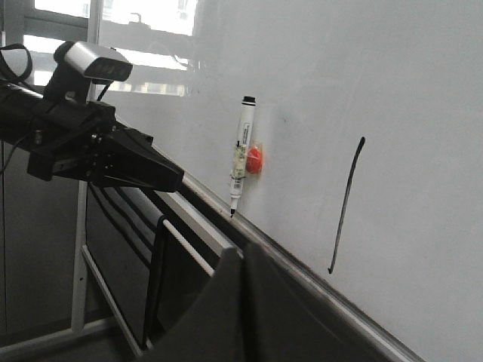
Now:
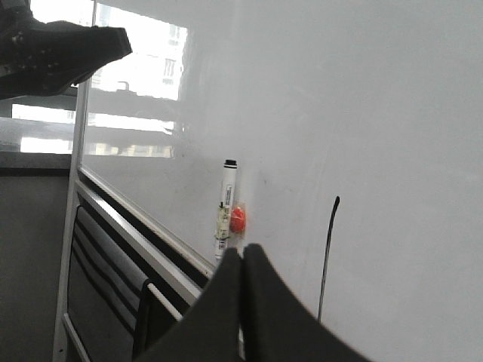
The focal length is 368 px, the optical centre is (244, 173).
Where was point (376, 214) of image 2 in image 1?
[403, 156]
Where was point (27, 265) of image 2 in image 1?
[46, 198]
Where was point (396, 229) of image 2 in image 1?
[423, 172]
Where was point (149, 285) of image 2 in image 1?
[164, 221]
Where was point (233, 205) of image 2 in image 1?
[250, 144]
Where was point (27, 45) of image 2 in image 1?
moved
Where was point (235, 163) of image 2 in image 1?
[253, 100]
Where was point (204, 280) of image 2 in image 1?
[218, 218]
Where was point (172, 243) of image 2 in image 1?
[187, 182]
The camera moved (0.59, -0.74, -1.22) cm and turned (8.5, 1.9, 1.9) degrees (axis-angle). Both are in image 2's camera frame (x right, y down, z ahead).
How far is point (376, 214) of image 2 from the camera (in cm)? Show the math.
Match in image 1: (403, 156)
Lens distortion: small
Without the rotation = (403, 156) rotated by (-8.5, -1.9, -1.9) degrees = (389, 206)
Disparity in x = 389 - 376 = 13 px
Pixels from centre = 389 - 244 = 145 px
Depth = (focal length × move right - pixels from centre × move ahead) / disparity = (368 × 0.59 - 145 × (-1.22)) / 13 = (217.12 - (-176.9)) / 13 = 394.02 / 13 = 30.3 cm
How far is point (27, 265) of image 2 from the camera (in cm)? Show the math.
Match in image 1: (46, 198)
Lens distortion: small
Without the rotation = (46, 198) rotated by (-8.5, -1.9, -1.9) degrees = (27, 262)
Disparity in y = 262 - 265 = -3 px, too small to triangulate
Depth by eye ≈ 95.5 cm
